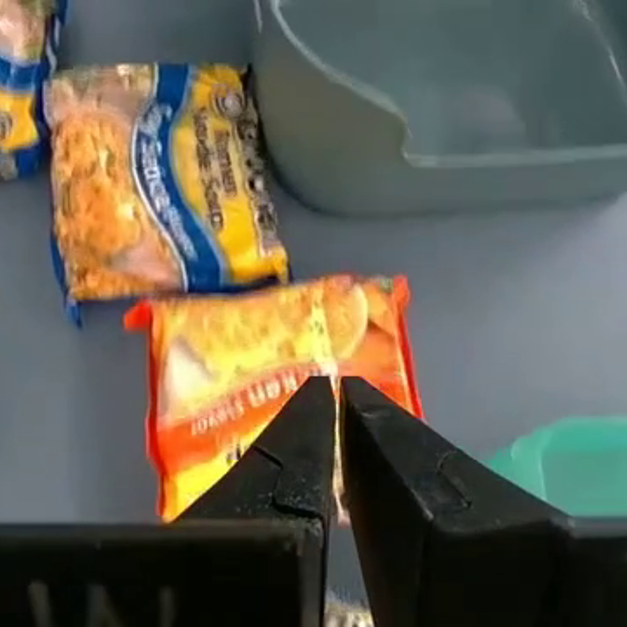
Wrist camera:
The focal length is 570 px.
Distance from the claw tips to the orange chicken-flavour Maruchan packet near (239,347) is estimated at 5.2 in.
